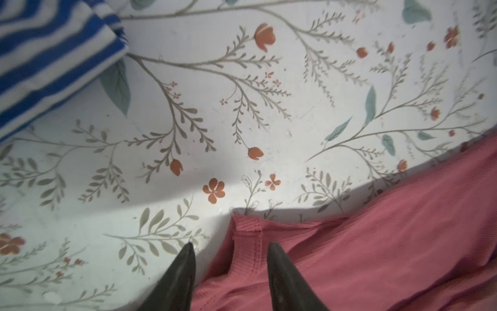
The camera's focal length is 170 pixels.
If this photo were rotated 360 degrees, which side would the striped cloth at [63, 39] be on, left or right?
left

Say someone nudges the striped cloth at [63, 39] straight toward the middle of the picture. Would it slide left or right?
right

